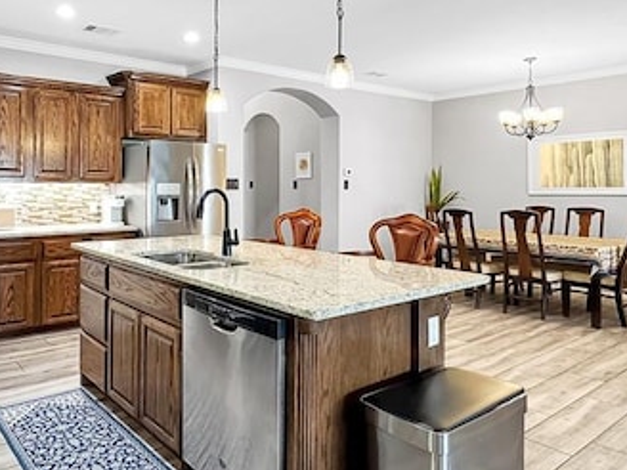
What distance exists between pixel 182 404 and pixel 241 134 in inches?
157

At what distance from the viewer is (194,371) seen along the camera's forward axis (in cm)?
223

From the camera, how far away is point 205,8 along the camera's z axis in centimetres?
384

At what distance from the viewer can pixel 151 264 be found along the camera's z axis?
244cm

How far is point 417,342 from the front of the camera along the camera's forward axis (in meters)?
2.25

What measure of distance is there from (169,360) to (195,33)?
3142 millimetres

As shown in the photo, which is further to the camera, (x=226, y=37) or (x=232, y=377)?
(x=226, y=37)

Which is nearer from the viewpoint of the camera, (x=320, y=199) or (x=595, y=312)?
(x=595, y=312)

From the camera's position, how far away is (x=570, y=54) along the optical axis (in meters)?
5.95

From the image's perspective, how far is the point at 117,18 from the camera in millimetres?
3917

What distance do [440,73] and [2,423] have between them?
232 inches

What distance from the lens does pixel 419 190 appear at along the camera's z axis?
8110 millimetres

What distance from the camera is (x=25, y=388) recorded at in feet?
10.3

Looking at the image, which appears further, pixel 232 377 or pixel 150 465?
pixel 150 465

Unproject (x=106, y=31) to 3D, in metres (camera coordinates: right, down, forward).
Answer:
(-1.82, -1.79, 4.23)

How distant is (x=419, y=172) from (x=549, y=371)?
4.30 meters

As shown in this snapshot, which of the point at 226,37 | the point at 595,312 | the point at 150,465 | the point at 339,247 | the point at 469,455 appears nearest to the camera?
the point at 469,455

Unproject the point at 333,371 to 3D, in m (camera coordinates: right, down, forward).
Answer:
(0.04, 0.45, 1.90)

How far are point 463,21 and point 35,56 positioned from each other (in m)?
3.84

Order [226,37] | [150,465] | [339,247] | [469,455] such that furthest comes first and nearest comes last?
[339,247]
[226,37]
[150,465]
[469,455]

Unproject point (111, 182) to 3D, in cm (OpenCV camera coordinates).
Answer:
(-202, -52, 497)

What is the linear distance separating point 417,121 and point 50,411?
6490mm

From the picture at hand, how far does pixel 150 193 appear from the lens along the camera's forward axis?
4.80 metres
